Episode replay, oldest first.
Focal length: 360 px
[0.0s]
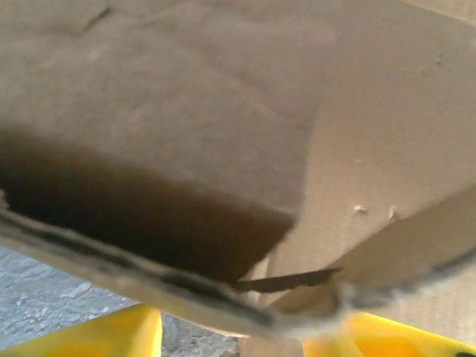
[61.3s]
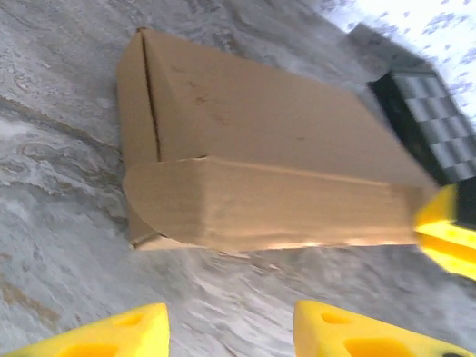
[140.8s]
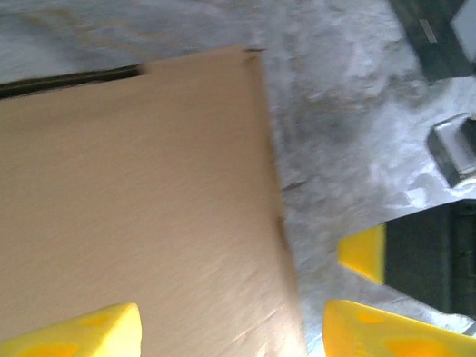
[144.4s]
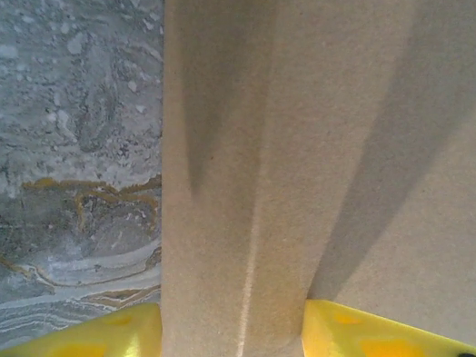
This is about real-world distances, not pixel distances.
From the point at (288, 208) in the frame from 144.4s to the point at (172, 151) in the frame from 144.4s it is 44mm.
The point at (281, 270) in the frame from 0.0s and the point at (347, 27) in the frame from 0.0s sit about 185mm from each other.
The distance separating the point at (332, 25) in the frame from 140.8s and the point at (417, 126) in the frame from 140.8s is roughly 133mm.
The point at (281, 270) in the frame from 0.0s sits 191mm from the camera.
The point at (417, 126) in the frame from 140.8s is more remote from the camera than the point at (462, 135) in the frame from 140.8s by 108mm.
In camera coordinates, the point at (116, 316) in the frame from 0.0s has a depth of 79mm.
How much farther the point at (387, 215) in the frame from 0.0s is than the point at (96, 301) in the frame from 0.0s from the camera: 46mm.
